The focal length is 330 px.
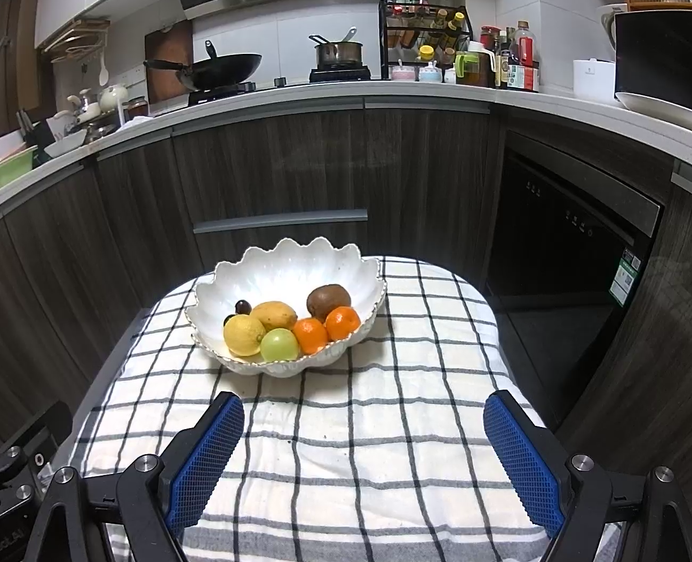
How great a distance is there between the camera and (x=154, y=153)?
2.877ft

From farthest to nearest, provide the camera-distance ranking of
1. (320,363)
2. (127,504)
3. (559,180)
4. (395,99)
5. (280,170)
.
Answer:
(280,170), (395,99), (559,180), (320,363), (127,504)

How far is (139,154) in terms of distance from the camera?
0.87m

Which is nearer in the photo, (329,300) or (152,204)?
(329,300)

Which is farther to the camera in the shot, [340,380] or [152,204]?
[152,204]

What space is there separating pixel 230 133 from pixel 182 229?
380 mm

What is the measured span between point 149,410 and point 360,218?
79.6 cm

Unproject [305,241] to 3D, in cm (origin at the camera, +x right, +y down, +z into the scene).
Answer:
(-12.9, -12.7, 104.6)

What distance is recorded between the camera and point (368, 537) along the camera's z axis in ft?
0.73

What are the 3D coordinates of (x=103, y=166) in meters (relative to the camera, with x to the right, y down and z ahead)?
(-0.865, -0.421, 0.882)

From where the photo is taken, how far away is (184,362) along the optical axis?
42.9 centimetres

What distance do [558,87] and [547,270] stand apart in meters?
0.63

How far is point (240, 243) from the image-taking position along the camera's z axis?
3.473ft

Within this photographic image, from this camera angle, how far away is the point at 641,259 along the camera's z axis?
1.084 feet

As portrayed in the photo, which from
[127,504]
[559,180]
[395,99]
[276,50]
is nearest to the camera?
[127,504]

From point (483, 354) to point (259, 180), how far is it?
0.81 meters

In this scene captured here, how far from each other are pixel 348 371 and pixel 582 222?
0.49 meters

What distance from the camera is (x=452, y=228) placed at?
1.00m

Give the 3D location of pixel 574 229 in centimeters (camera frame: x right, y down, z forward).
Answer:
(43.8, -10.7, 51.8)

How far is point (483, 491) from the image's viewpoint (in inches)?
9.78

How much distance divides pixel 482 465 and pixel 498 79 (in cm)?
115.8

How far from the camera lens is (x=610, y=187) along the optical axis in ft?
1.27

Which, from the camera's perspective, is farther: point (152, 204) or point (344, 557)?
point (152, 204)
